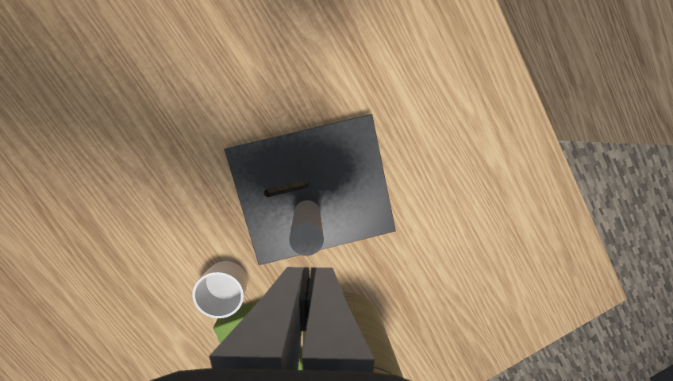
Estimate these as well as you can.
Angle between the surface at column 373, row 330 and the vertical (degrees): 0 degrees
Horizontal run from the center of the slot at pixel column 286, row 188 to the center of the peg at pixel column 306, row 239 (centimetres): 2.6 cm
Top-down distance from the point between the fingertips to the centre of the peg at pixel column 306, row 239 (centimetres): 0.7 cm
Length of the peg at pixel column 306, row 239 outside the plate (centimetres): 6.6 cm
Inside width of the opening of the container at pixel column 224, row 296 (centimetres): 3.6 cm
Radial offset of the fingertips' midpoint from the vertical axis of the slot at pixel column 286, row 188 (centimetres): 2.3 cm
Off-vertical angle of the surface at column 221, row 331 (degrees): 89 degrees
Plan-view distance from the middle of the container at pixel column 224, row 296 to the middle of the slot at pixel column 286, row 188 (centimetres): 10.3 cm
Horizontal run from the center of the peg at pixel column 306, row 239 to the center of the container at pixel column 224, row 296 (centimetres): 9.8 cm
